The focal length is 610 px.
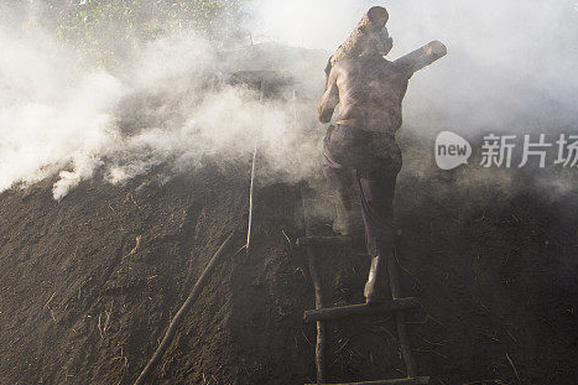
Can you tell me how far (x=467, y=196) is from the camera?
17.0 ft

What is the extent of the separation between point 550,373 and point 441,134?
2554 mm

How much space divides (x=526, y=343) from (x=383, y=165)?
1403 mm

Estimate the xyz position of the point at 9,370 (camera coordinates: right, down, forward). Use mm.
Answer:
(-1897, 1213, 4051)

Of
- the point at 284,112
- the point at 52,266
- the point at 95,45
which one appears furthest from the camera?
the point at 95,45

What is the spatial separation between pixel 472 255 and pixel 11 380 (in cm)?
330

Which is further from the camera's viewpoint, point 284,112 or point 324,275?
point 284,112

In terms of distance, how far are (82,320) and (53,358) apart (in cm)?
32

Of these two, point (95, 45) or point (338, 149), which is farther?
point (95, 45)

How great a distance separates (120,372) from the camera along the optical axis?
12.7 feet

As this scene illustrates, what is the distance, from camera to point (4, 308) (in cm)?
456

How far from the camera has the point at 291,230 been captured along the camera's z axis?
4574mm

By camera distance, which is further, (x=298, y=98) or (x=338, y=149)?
(x=298, y=98)

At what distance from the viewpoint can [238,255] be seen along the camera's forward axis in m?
4.44

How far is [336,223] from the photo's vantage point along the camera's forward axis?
459cm

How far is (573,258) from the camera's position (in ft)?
15.8

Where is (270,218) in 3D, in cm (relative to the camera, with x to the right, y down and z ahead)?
(-15, 19, 469)

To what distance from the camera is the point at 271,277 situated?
4.27 m

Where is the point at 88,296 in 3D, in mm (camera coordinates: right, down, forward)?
(-1467, 762, 4401)

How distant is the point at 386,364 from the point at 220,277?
4.03 ft

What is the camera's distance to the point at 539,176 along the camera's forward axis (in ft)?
18.8

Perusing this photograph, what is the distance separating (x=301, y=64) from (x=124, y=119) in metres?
2.13

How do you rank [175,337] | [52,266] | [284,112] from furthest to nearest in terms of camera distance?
[284,112] → [52,266] → [175,337]
